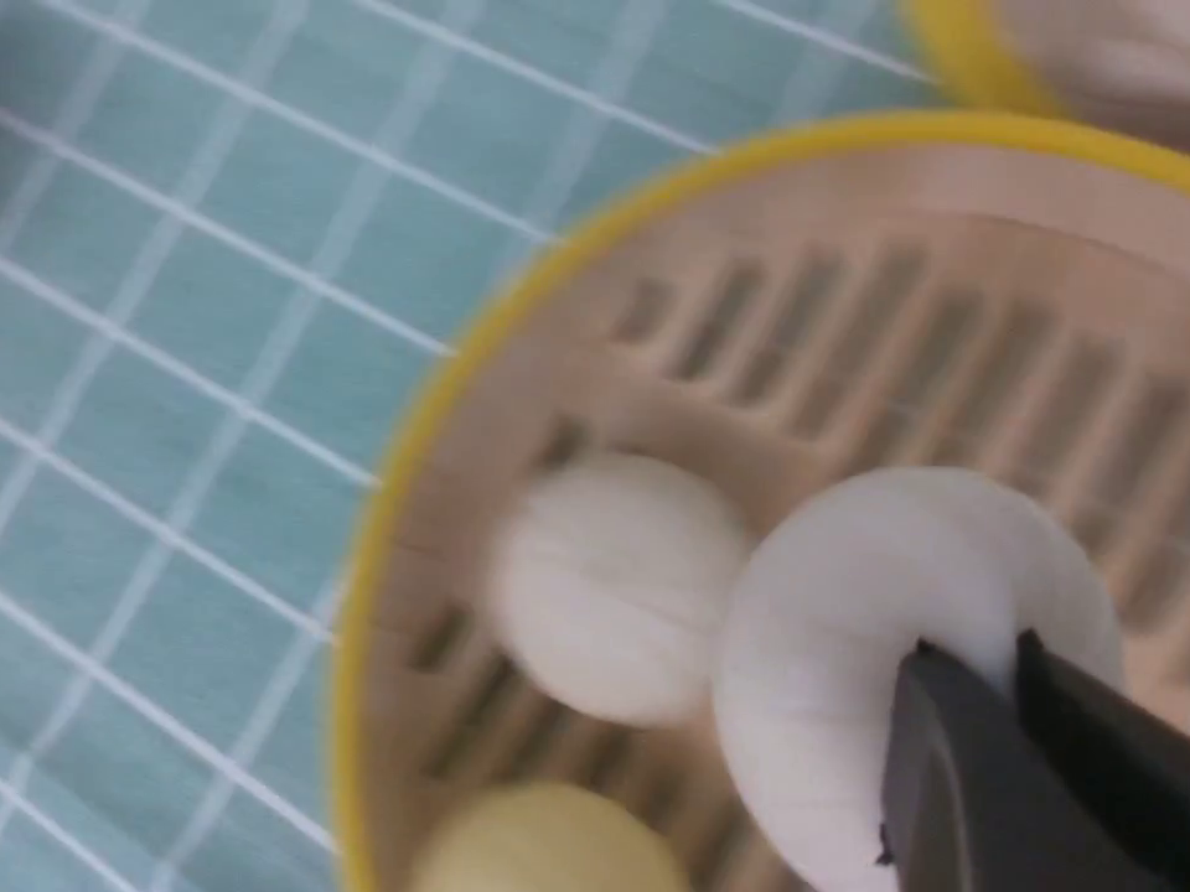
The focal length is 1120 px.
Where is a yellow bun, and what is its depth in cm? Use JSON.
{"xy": [541, 838], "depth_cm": 19.9}
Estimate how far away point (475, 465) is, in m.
0.244
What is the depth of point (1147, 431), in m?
0.229
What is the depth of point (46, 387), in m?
0.355
